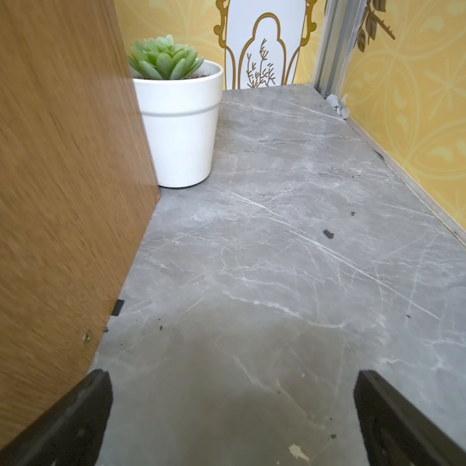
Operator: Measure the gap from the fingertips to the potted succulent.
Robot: About 18.1cm
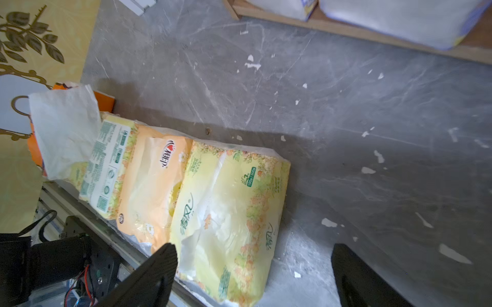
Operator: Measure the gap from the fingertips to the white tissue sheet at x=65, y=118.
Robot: About 33.2cm
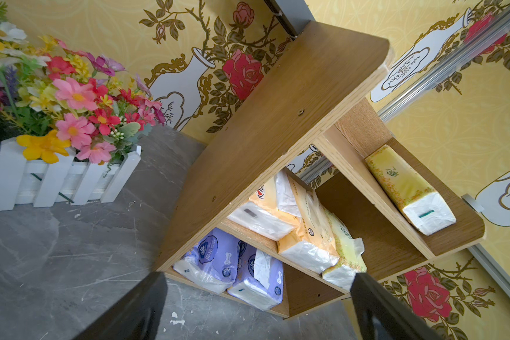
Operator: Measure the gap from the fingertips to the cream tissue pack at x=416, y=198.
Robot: About 29.2cm
